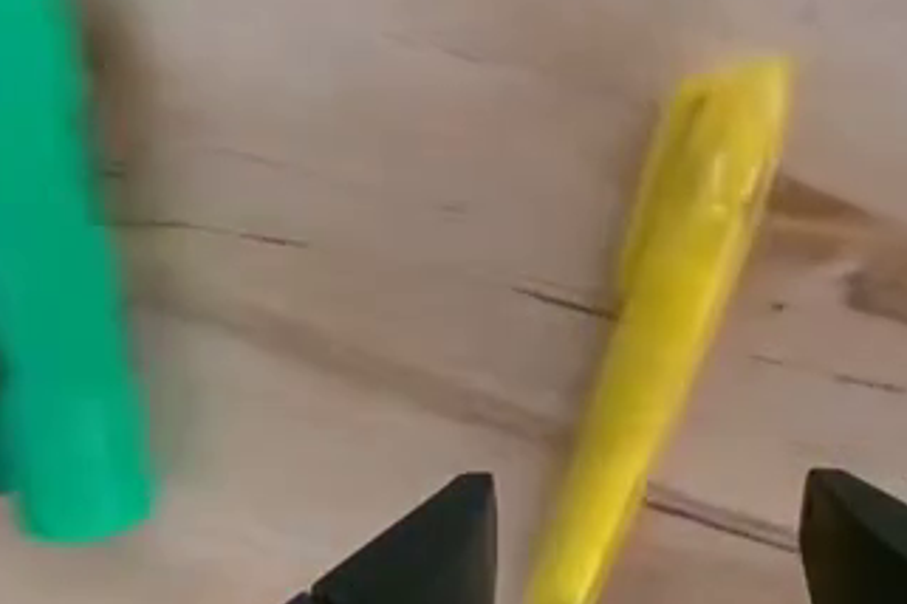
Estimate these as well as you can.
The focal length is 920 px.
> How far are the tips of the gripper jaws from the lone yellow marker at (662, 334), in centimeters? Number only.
2.7
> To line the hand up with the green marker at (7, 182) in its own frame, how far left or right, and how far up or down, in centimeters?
left by 7.7, up by 3.7
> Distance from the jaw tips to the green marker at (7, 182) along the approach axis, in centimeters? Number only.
1.2
